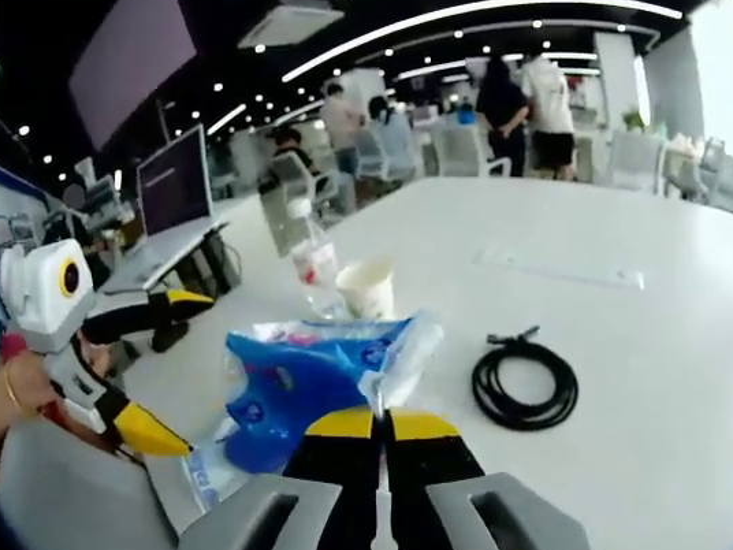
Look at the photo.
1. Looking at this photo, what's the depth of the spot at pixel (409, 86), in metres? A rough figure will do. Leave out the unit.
2.87
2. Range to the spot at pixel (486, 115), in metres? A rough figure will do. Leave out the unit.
2.07
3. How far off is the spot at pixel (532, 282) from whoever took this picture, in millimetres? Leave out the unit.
375
